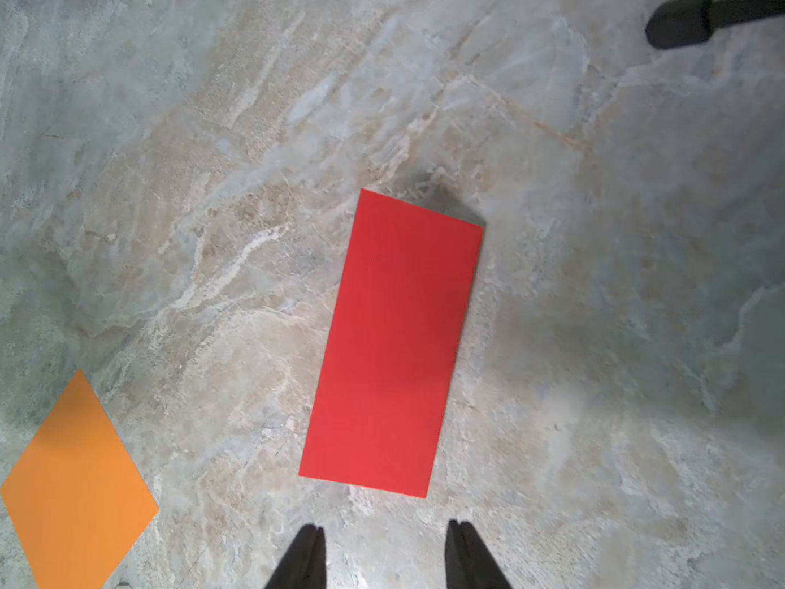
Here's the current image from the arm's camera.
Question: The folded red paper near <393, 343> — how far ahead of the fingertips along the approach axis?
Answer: Roughly 87mm ahead of the tips.

